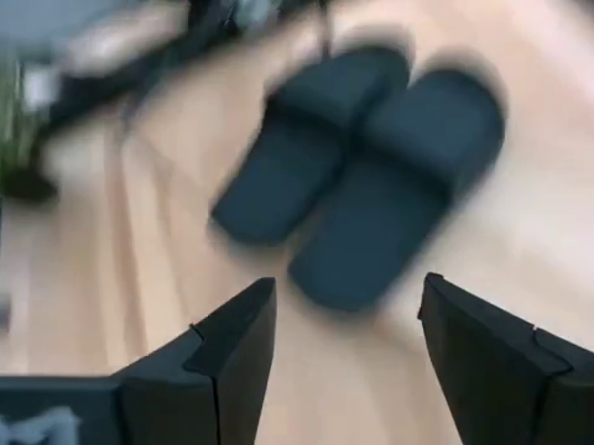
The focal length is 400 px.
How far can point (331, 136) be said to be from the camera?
1.091ft

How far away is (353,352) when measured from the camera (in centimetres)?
32.9

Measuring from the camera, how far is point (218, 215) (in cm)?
34.6

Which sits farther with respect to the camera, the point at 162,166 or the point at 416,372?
the point at 162,166

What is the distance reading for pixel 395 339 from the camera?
0.323 m

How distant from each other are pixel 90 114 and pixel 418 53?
424 millimetres

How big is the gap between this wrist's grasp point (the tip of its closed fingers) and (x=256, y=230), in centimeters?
22.2

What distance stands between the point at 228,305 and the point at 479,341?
0.050 metres

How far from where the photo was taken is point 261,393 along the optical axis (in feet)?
0.285

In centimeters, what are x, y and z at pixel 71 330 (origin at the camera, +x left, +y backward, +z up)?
(23.6, -42.3, -11.4)

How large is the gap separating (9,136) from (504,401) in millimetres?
460

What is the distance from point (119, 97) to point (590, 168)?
1.751 feet

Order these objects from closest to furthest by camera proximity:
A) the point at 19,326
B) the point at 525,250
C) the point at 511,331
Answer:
the point at 511,331 → the point at 525,250 → the point at 19,326

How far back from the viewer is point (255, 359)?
0.081 m

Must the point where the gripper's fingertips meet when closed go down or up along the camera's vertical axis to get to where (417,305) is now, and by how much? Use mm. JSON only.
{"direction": "down", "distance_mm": 50}

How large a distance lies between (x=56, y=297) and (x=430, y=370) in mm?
396

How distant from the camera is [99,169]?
503 mm

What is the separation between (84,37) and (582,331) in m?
0.706

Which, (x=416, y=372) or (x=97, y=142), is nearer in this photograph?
(x=416, y=372)

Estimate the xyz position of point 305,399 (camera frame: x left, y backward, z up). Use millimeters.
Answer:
(-7, -326, -146)

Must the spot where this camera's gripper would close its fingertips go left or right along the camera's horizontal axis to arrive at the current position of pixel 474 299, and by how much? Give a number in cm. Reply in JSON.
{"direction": "right", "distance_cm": 2.6}

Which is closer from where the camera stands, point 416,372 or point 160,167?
point 416,372

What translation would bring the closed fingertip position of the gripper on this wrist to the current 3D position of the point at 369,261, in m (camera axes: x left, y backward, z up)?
(-0.039, -0.179, -0.009)

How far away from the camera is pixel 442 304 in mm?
88

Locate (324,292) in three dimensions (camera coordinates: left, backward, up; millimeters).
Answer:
(-20, -291, -51)

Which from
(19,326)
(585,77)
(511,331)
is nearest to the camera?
(511,331)

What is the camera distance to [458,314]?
81 millimetres
